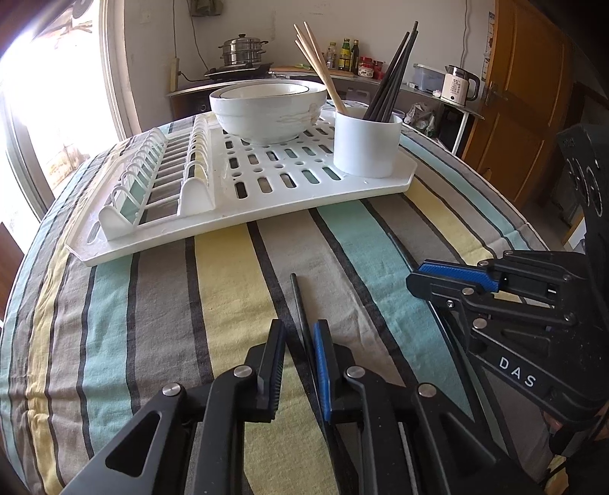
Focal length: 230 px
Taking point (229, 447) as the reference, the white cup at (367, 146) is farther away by 14.6 centimetres.
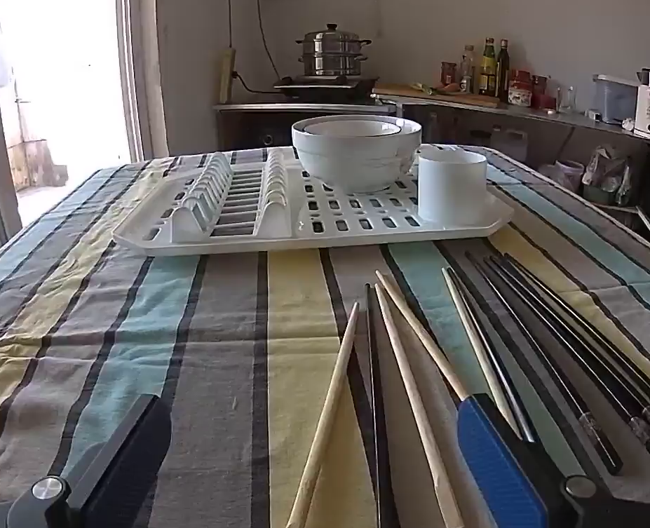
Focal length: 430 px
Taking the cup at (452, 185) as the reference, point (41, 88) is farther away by 210.6 centimetres.
